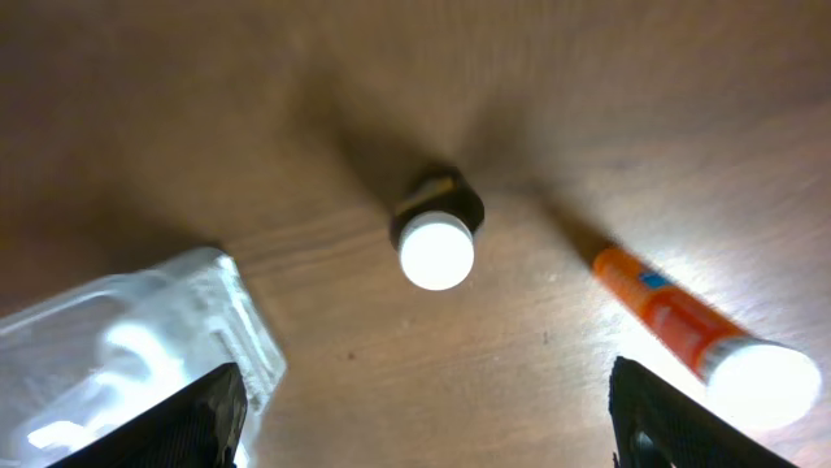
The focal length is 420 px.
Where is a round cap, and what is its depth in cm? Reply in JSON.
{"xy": [436, 239], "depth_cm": 16.8}
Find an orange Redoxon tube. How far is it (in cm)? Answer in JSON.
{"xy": [691, 326], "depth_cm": 17.8}
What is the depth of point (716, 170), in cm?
26.3
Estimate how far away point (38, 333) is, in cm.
32.2
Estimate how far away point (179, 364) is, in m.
0.213
